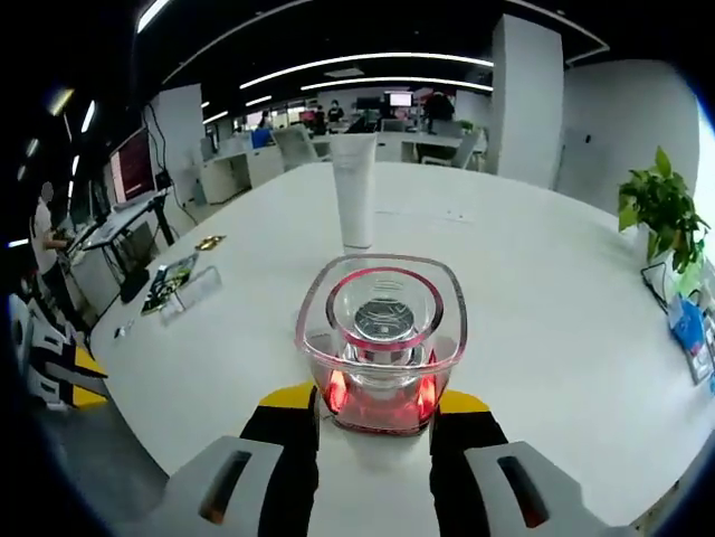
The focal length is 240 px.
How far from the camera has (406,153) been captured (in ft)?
6.969

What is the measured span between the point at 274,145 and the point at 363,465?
110.31 inches

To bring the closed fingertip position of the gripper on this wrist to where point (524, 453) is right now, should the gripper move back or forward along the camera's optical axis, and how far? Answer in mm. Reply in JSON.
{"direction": "back", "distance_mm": 82}

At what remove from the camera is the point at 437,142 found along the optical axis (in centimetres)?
202.0

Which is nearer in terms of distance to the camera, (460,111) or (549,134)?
(549,134)

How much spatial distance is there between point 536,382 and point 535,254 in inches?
10.99

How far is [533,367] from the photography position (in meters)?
0.201

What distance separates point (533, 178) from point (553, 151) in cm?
45.9

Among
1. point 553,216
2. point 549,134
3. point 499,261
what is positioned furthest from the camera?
point 549,134

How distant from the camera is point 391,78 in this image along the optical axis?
12.016 feet

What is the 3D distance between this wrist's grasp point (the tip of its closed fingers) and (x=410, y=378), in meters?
0.063

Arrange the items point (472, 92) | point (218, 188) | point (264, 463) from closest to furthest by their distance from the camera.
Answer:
point (264, 463)
point (218, 188)
point (472, 92)

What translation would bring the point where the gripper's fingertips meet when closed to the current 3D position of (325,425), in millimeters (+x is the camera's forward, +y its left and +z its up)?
(44, 51, -68)

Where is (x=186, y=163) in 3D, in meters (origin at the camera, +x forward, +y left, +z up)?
(2.746, 3.214, 2.020)

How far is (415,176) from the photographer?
0.773 metres

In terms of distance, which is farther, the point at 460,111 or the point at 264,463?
the point at 460,111

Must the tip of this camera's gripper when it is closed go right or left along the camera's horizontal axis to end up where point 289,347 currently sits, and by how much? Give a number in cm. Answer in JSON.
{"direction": "left", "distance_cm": 10.0}

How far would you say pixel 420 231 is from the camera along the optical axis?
434 mm

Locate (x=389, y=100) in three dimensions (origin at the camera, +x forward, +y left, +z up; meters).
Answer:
(3.837, -0.352, 3.739)

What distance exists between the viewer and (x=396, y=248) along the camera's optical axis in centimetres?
38.5

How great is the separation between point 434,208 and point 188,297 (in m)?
0.527

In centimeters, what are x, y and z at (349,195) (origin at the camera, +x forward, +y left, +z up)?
(27.7, 2.8, 10.5)

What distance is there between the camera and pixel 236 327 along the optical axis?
0.258 meters

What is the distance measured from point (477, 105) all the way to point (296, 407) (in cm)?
579.0

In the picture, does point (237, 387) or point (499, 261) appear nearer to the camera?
point (237, 387)

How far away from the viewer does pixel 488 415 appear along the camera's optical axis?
70mm

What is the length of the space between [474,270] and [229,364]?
1.155ft
